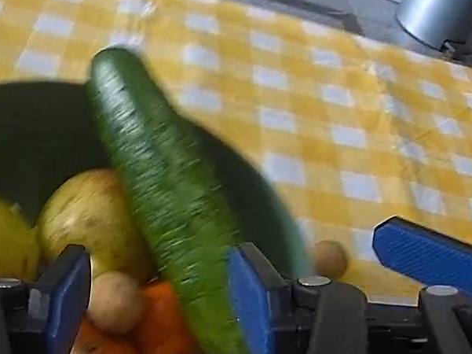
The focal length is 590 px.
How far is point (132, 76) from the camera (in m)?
0.271
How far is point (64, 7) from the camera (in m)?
0.508
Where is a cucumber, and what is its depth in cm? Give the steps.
Location: (181, 212)
Edge pixels: (139, 227), (220, 191)
Size in pixels = √((220 - 139)² + (227 - 191)²) = 89 px
Physical size ≈ 3.8 cm
Depth = focal length × physical size / size in pixels = 590 × 3.8 / 89 = 25.2 cm
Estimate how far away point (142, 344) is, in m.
0.246
